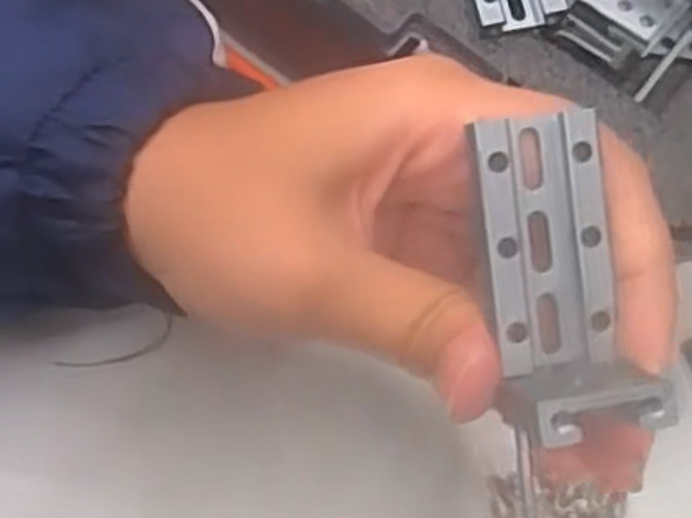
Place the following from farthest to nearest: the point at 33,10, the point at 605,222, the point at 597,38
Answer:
the point at 597,38 > the point at 33,10 > the point at 605,222

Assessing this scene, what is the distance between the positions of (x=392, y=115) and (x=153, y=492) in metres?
0.152

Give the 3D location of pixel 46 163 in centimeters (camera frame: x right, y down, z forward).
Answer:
(-6.9, -2.2, 22.1)

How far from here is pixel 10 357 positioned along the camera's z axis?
29.4 cm

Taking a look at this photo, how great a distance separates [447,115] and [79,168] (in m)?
0.084

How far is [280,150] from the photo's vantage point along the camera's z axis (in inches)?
8.05

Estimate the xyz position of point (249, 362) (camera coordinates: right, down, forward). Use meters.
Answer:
(-0.030, 0.032, 0.300)

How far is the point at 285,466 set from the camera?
0.965 ft

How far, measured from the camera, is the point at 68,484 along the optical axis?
0.947 ft

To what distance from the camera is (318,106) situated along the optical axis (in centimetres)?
20.4

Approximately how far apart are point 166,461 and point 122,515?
0.067 feet

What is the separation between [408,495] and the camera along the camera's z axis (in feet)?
0.956

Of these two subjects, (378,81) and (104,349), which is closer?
(378,81)

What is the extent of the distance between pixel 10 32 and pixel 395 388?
0.500 ft

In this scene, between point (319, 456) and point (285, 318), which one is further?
point (319, 456)

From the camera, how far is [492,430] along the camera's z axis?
11.66 inches

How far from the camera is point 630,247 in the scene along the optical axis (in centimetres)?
18.4

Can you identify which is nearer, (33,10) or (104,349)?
(33,10)

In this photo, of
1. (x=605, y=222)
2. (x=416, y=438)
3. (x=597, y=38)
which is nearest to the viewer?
(x=605, y=222)

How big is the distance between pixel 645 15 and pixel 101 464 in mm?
209

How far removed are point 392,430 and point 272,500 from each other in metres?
0.042

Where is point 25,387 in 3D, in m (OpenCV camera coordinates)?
(-0.098, 0.039, 0.293)

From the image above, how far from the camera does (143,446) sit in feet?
0.963
